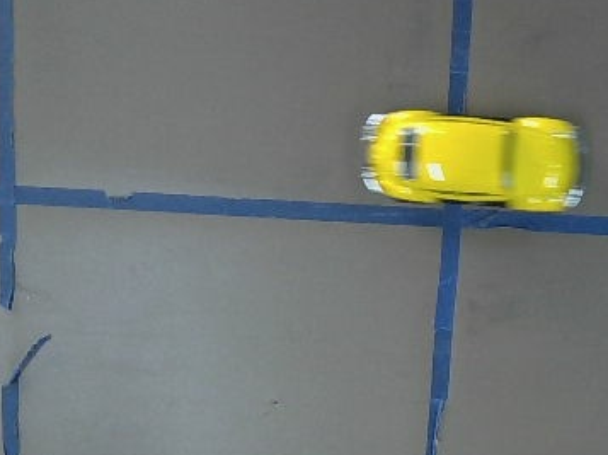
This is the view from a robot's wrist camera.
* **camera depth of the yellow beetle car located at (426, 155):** 40.3 centimeters
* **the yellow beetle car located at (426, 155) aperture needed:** 4.2 centimeters
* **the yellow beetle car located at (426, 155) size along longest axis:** 11.3 centimeters
